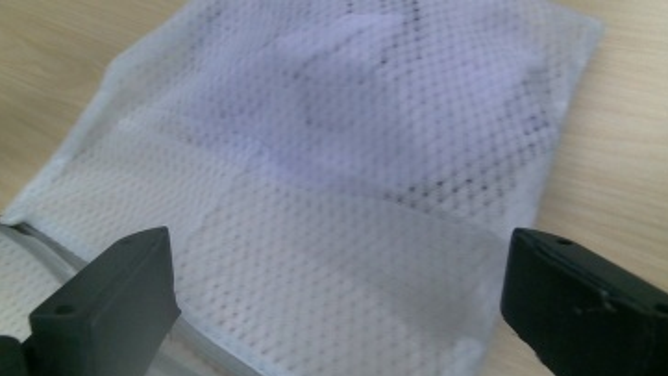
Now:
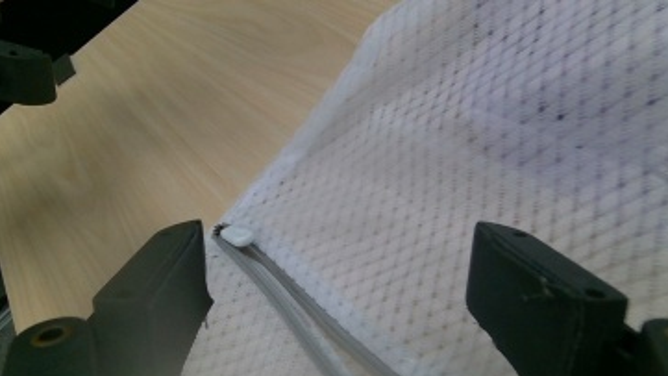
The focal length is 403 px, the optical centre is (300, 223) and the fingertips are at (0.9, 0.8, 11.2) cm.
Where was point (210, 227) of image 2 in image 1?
out of view
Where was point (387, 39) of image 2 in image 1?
[123, 72]
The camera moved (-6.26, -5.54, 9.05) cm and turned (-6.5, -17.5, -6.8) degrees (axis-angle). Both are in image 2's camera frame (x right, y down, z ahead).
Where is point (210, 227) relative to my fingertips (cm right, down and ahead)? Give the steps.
In image 1: out of view, so can't triangulate
Depth ≈ 21.2 cm
Right of the camera = (x - centre x) × depth / focal length = (210 - 300) × 21.2 / 403 = -4.7 cm
Down from the camera = (y - centre y) × depth / focal length = (227 - 223) × 21.2 / 403 = 0.2 cm
From the fingertips = (right, down, depth) - fingertips = (-4.7, 0.2, 21.2) - (0.9, 0.8, 11.2) = (-5.6, -0.6, 10.0) cm
Between the fingers? no
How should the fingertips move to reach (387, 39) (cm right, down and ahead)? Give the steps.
In image 1: (123, 72)
Lens distortion: small
With the camera's turn undone = (123, 72) rotated by (6.5, 17.5, 6.8) degrees = (271, 18)
Disparity in x = 271 - 387 = -116 px
Pixels from centre = 271 - 300 = -29 px
Depth = (focal length × move right - pixels from centre × move ahead) / disparity = (403 × (-6.26) - (-29) × 9.05) / (-116) = (-2522.78 - (-262.45)) / (-116) = -2260.33 / (-116) = 19.5 cm
Right of the camera = (x - centre x) × depth / focal length = (387 - 300) × 19.5 / 403 = 4.2 cm
Down from the camera = (y - centre y) × depth / focal length = (39 - 223) × 19.5 / 403 = -8.9 cm
From the fingertips = (right, down, depth) - fingertips = (4.2, -8.9, 19.5) - (0.9, 0.8, 11.2) = (3.3, -9.7, 8.3) cm
Between the fingers? no
